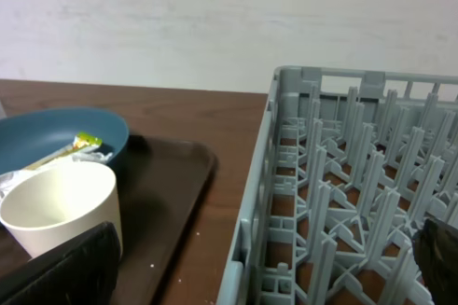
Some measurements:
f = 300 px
Question: Suppose the white cup is slid to the left in the camera's view while the gripper stays still. Relative to the gripper, is the white cup moving toward it or away from it?
Answer: away from it

Question: Pushing the white cup from its left side in the image, would it travel toward the edge or the middle of the photo?
Answer: the middle

Question: Which way, left or right, is the wrong direction to pan the camera to centre the dark-blue plate seen at (9, 143)?
Answer: right

